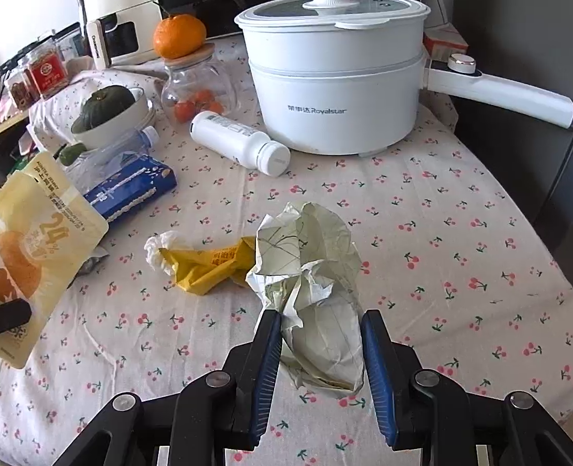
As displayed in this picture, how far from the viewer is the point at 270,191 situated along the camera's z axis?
0.36m

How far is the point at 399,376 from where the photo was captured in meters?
0.08

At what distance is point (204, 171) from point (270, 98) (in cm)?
13.3

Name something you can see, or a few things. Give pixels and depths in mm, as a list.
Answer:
- white electric pot (335, 76): 291 mm
- white bottle (238, 140): 373 mm
- crumpled white paper wad (315, 282): 110 mm
- squash (113, 113): 443 mm

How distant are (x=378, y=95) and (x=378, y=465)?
338 mm

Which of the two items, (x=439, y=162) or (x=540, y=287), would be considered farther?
(x=439, y=162)

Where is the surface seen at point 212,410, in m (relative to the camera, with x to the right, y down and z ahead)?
(-0.019, 0.043, 0.068)

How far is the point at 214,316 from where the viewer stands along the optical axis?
0.885 feet

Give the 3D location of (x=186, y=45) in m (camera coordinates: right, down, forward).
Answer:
(-0.155, -0.276, 0.398)

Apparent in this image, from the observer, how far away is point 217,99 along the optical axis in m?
0.47

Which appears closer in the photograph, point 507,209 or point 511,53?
point 507,209

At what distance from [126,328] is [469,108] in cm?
76.5

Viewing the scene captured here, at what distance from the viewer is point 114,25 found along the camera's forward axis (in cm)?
50.3

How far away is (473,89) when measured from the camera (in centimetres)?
29.8

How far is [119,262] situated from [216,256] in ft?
0.49

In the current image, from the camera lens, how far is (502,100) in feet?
0.94

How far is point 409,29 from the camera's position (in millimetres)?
263

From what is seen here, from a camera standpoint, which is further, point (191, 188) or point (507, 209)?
point (191, 188)
